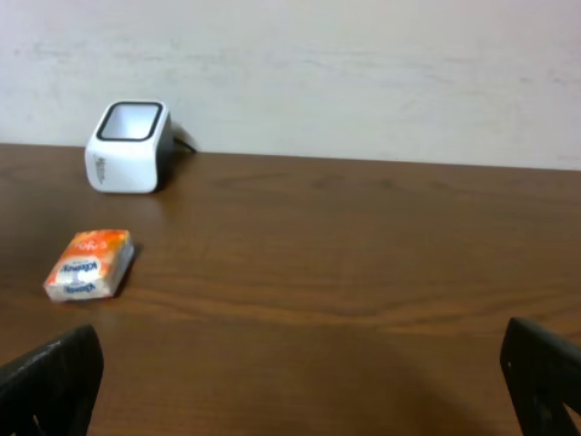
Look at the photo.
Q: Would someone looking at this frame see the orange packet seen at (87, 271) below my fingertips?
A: no
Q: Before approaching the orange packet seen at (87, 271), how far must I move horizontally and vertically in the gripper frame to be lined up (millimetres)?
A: left: 172, down: 104
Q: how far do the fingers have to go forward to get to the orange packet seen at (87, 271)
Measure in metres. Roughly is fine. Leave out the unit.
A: 0.20
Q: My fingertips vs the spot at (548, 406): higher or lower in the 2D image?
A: higher
